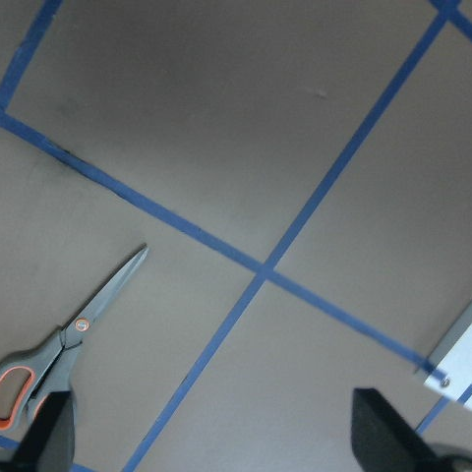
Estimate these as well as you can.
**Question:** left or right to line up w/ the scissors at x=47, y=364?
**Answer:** left

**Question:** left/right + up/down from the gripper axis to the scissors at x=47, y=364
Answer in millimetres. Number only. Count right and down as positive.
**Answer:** -113, 65

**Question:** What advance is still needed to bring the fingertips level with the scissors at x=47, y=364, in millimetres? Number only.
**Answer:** 197

